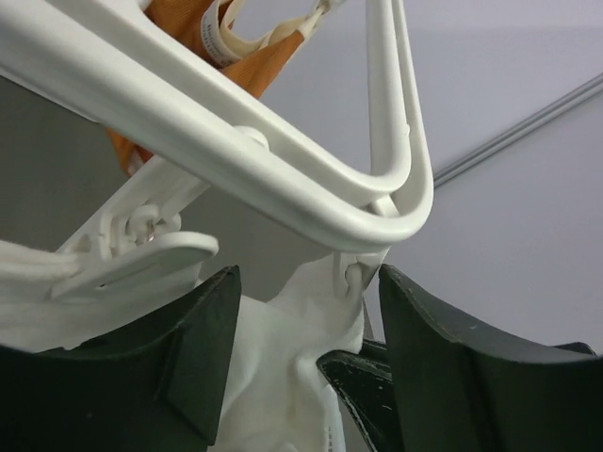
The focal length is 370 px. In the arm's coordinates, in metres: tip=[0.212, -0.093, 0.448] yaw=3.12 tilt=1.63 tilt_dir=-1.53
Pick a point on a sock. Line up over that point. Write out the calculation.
Sock: pixel (282, 359)
Going straight down, the gripper lands: below the picture
Gap right in the picture ≈ 0.024 m
Gap up in the picture ≈ -0.015 m, ignoring height (the point only appears above the landing spot because of the viewpoint)
Picture right, in the arm's axes = (cos(yaw), sin(yaw)) = (cos(3.12), sin(3.12)) = (-1.000, 0.022)
Picture up, in the arm's axes = (-sin(yaw), cos(yaw)) = (-0.022, -1.000)
Move = gap right × picture right + gap up × picture up = 0.024 × (-1.000, 0.022) + (-0.015) × (-0.022, -1.000) = (-0.024, 0.016) m
New position = tip + move = (0.212, -0.093) + (-0.024, 0.016) = (0.188, -0.077) m
Distance to move = √((-0.024)² + 0.016²) = 0.029 m
Already lined up (within 0.02 m)? 0.029 ≥ 0.02, so no
